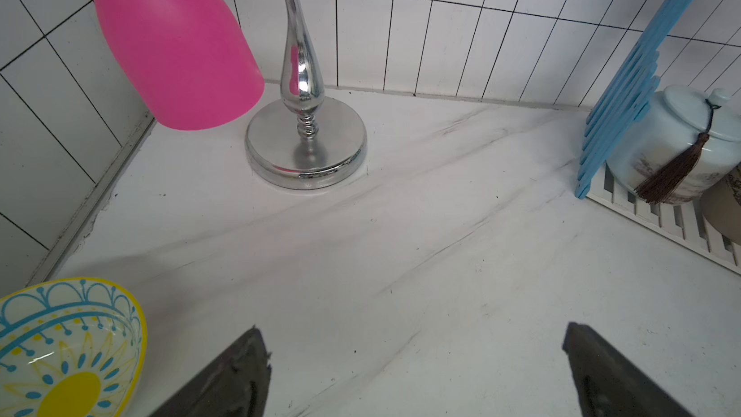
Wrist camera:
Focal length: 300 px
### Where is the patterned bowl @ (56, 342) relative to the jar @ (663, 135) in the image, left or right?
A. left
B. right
A

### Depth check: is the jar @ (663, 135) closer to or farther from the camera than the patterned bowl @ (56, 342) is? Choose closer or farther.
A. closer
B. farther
B

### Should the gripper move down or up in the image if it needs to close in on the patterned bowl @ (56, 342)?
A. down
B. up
A

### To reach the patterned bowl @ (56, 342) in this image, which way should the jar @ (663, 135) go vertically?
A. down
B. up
A

